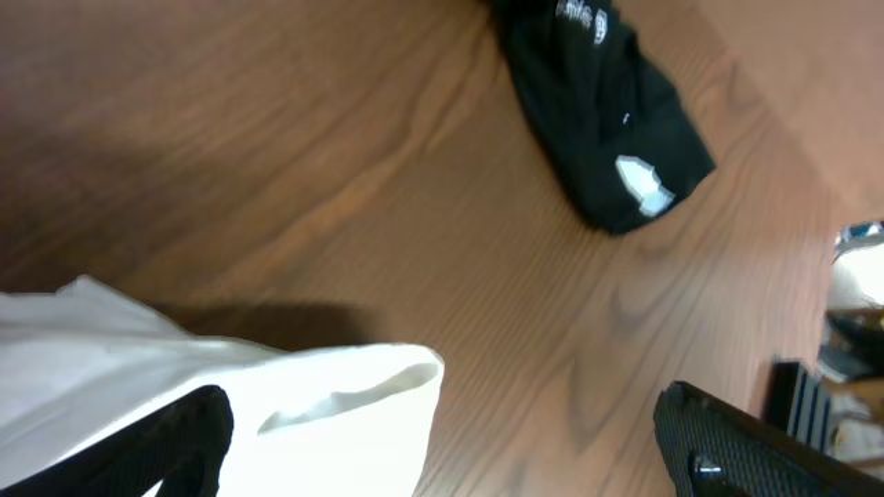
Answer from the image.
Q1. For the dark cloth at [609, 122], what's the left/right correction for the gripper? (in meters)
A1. About 0.143 m right, I think.

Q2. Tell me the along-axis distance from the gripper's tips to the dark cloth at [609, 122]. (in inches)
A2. Still 12.8 in.

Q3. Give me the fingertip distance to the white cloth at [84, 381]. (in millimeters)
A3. 158 mm in a straight line.

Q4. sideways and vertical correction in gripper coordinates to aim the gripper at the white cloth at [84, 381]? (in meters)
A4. The gripper should go 0.138 m left and 0.049 m down.

